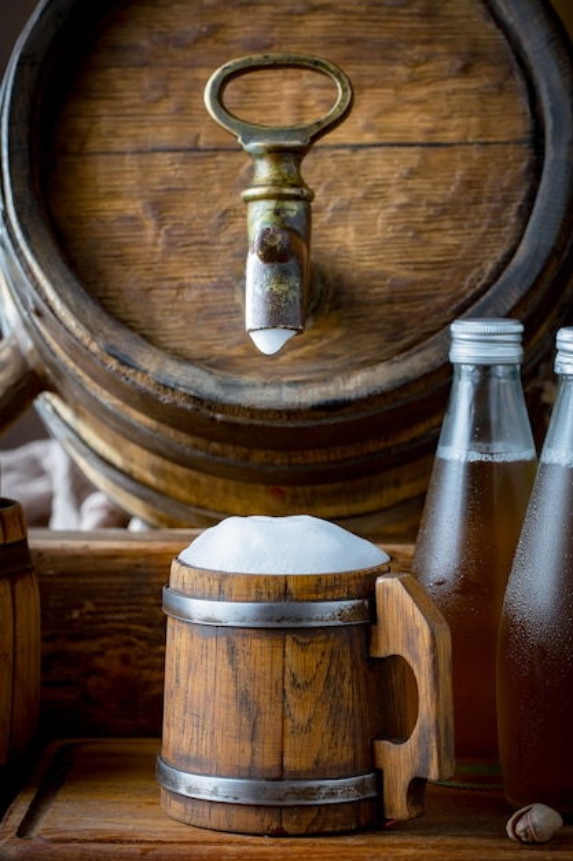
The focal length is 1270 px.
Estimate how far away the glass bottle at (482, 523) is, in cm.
83.4
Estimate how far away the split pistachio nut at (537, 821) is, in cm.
72.4
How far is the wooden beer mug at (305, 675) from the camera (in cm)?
71.4
